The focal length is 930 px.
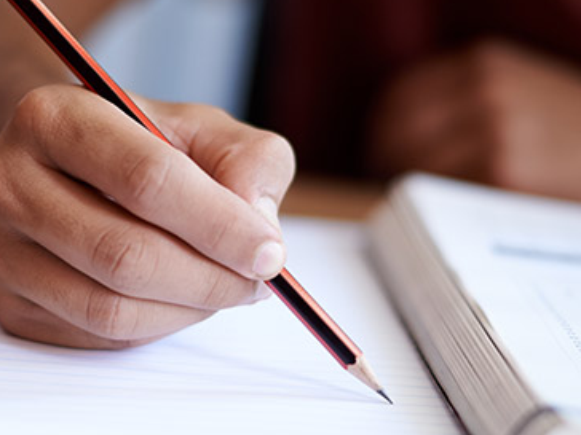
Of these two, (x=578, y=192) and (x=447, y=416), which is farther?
(x=578, y=192)

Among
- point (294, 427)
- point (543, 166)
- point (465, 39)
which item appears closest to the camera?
point (294, 427)

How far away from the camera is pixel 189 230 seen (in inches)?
14.6

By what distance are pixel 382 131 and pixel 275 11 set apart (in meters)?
0.29

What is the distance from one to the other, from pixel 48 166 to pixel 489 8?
0.58 metres

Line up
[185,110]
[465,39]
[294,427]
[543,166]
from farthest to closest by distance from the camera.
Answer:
[465,39]
[543,166]
[185,110]
[294,427]

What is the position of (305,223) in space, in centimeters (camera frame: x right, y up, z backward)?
(1, 0, -62)

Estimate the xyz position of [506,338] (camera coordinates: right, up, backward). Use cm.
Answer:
(9, -5, -39)

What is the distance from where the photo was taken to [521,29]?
2.77 feet

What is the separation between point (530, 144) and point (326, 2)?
1.02 ft

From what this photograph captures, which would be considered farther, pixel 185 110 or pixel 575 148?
pixel 575 148

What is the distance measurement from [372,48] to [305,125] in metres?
0.11

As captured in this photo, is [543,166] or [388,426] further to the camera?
[543,166]

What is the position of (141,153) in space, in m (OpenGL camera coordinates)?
(-0.06, 0.03, -0.37)

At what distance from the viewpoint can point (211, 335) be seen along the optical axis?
44cm

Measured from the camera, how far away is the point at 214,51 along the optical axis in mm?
2923

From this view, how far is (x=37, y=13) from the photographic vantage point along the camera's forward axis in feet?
1.32

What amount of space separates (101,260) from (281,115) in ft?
2.03

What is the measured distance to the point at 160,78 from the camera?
120 inches

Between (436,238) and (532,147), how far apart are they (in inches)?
10.1

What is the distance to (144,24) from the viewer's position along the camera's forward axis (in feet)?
9.86

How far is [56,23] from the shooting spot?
0.41 m

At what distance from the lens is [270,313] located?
1.55 ft
